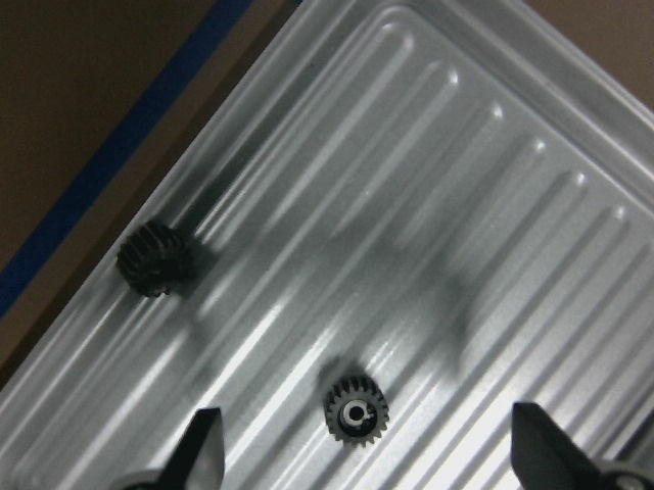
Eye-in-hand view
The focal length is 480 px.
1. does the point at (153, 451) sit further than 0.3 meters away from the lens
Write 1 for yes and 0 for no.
0
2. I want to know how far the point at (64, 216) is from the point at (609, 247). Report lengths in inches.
7.7
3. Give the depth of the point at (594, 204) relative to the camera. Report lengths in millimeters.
172
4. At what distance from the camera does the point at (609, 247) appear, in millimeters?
173
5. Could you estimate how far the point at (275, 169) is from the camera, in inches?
6.6
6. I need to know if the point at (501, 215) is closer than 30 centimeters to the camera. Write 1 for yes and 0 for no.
1
